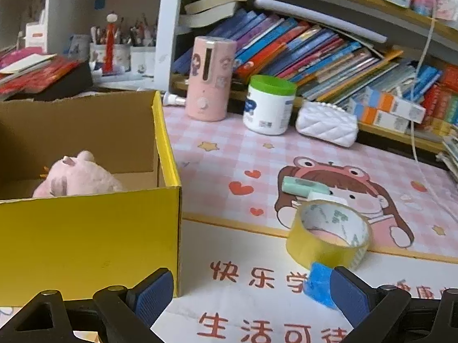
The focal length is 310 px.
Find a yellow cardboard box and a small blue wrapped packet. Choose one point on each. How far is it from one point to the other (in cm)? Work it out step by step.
Yellow cardboard box: at (47, 235), depth ≈ 16.8 cm
Small blue wrapped packet: at (319, 284), depth ≈ 27.0 cm
Gap in the image plane ≈ 20.4 cm
Depth gap = 27.0 − 16.8 = 10.2 cm
Total distance = √(gap in the image plane² + depth gap²) = √(20.4² + 10.2²) = 22.8 cm
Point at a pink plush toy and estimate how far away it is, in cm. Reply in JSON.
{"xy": [77, 176], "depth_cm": 22.0}
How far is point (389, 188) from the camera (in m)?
0.499
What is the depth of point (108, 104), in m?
0.324
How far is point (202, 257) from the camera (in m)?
0.298
